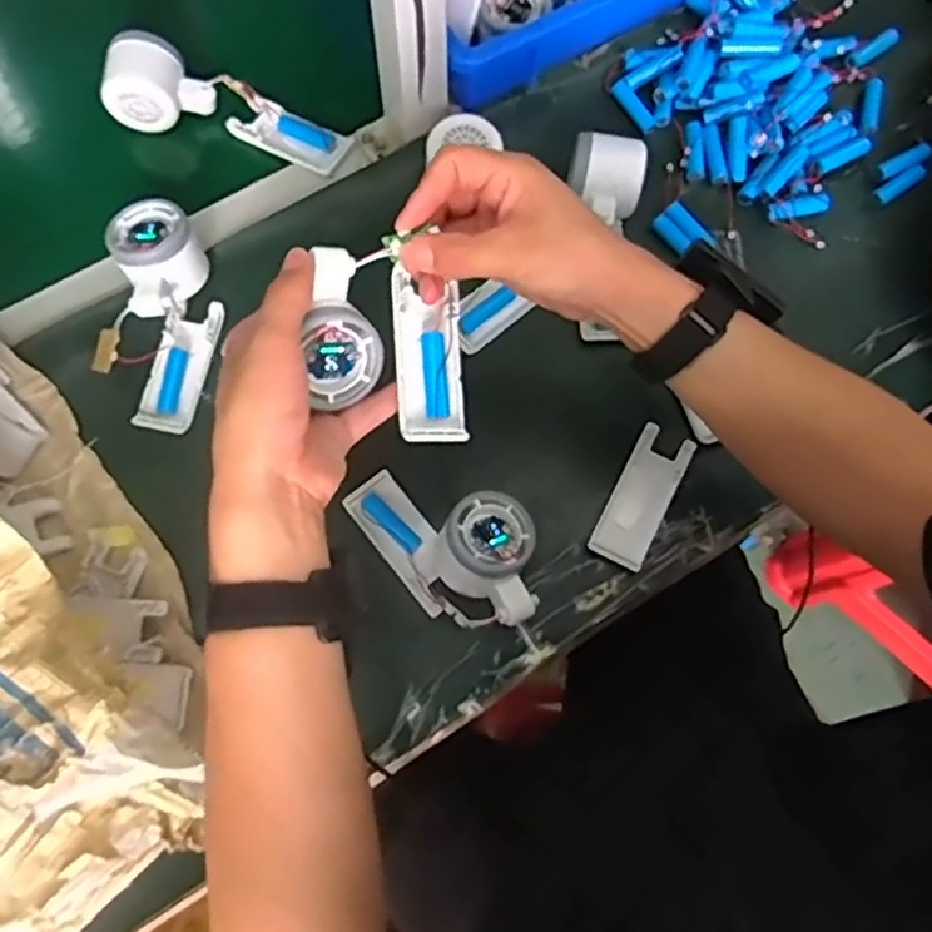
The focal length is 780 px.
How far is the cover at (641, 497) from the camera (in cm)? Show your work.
Opposite edges: (659, 426), (599, 555)
True span: about 10.2 cm
Span in pixels = sqrt((659 - 599)^2 + (555 - 426)^2) = 142 px
Depth = focal length * true span / span in pixels = 780 * 10.2 / 142 = 56.0 cm
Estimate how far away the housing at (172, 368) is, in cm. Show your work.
Opposite edges: (211, 302), (166, 433)
True span: about 10.4 cm
Span in pixels = sqrt((211 - 166)^2 + (433 - 302)^2) = 139 px
Depth = focal length * true span / span in pixels = 780 * 10.4 / 139 = 58.4 cm
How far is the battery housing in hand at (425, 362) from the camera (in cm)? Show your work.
Opposite edges: (398, 260), (410, 442)
True span: about 10.6 cm
Span in pixels = sqrt((410 - 398)^2 + (442 - 260)^2) = 182 px
Depth = focal length * true span / span in pixels = 780 * 10.6 / 182 = 45.4 cm
